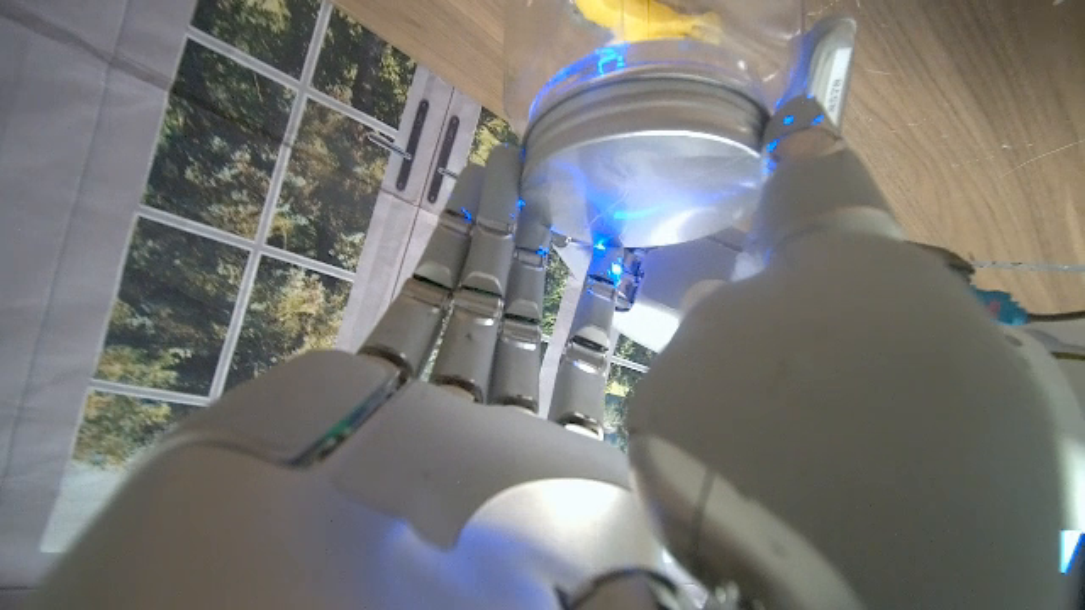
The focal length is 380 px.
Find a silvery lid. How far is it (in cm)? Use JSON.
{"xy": [641, 153], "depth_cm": 10.8}
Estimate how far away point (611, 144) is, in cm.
10.6
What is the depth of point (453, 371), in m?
0.103
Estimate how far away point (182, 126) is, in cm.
42.9
